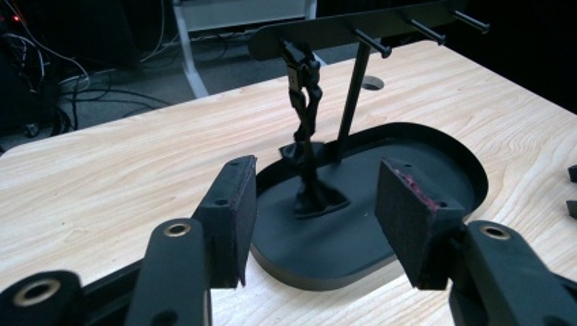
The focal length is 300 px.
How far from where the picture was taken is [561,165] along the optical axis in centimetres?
40.5

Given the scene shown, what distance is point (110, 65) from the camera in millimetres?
1472

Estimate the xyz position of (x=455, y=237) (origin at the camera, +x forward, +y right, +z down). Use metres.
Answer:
(0.072, 0.041, 0.018)

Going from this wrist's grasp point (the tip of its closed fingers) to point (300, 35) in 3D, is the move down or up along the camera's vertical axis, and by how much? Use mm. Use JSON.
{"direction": "up", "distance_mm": 99}

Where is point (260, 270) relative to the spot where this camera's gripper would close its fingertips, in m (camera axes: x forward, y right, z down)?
(0.174, -0.037, 0.098)

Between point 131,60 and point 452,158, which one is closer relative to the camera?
point 452,158

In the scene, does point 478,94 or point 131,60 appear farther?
point 131,60

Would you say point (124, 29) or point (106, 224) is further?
point (124, 29)

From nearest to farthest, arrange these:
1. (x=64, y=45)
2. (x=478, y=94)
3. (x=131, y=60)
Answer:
(x=478, y=94) < (x=131, y=60) < (x=64, y=45)

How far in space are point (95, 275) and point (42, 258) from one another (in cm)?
5.9

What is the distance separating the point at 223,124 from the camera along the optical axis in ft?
1.418

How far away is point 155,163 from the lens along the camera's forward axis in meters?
0.375

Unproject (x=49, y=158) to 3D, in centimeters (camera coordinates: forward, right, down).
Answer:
(37.3, -30.4, -0.7)

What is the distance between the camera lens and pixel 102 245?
0.298m

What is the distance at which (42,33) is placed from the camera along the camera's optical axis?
1464mm

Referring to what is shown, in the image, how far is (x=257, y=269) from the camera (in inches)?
11.36

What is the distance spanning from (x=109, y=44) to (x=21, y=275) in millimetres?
1406

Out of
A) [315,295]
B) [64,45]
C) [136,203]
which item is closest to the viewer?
[315,295]

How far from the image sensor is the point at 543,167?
15.74 inches

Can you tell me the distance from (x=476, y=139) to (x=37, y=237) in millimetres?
563

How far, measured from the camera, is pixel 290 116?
45.2 centimetres

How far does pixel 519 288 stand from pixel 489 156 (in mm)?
434

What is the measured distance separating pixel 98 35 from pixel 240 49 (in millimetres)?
784

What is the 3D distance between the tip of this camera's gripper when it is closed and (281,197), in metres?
0.234

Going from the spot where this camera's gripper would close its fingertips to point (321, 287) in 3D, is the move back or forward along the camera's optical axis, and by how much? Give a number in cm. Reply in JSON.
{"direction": "forward", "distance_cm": 15.5}

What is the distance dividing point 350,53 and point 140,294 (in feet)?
6.779

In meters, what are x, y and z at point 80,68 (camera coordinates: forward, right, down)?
(1.567, -1.113, -0.508)
